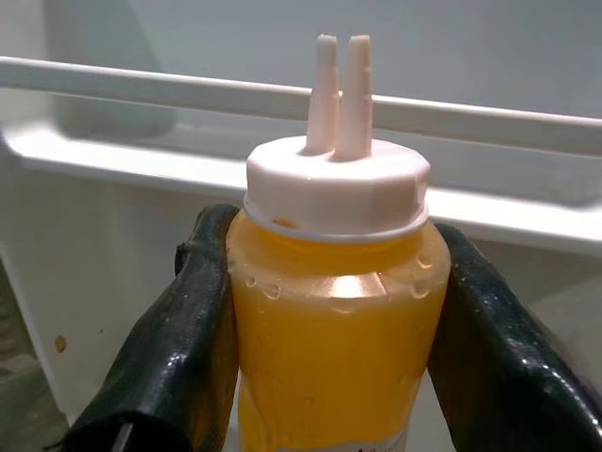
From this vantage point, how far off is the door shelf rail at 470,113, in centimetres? 14.4 cm
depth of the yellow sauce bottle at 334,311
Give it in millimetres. 60 mm
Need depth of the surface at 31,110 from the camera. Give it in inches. 8.2 in
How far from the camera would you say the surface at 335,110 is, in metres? 0.063 m
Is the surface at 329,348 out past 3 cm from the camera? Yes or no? Yes
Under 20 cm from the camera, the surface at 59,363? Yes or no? No
